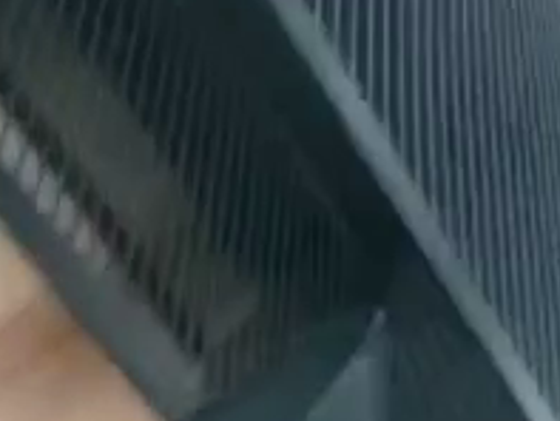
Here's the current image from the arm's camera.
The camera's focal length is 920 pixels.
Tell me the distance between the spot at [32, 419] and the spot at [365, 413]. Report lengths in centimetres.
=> roughly 11 cm
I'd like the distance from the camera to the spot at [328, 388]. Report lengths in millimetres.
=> The camera is 83 mm from the spot at [328, 388].
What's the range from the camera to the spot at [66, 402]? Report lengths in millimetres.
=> I'd say 193 mm.
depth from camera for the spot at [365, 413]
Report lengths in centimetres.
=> Approximately 9 cm.
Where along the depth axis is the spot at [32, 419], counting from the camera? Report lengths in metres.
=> It's about 0.19 m away.
